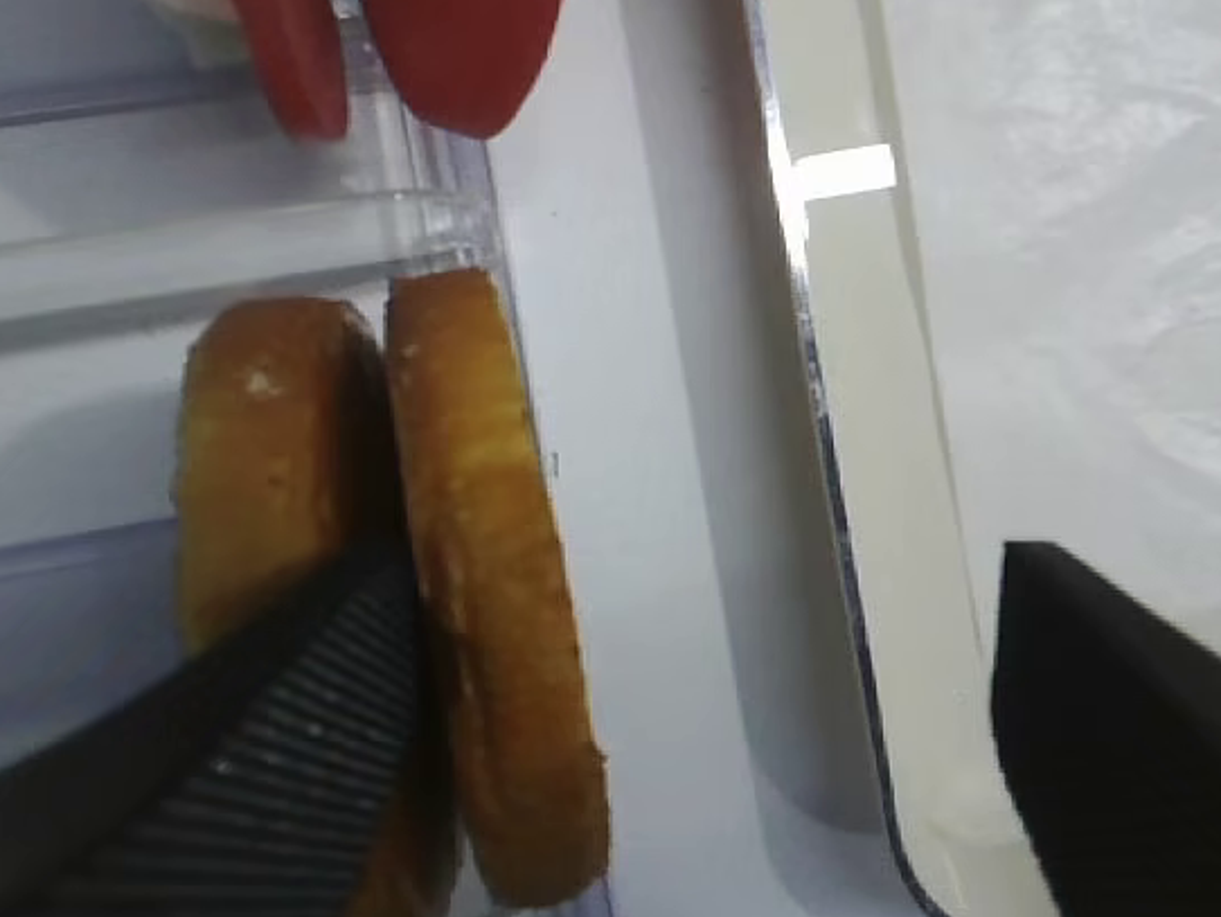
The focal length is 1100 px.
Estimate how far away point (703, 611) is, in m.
0.233
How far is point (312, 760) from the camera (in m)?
0.094
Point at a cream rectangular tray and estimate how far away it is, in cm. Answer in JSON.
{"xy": [848, 350], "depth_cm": 23.6}
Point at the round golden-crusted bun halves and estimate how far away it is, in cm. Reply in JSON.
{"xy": [485, 598], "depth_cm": 12.4}
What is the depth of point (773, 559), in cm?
23.5
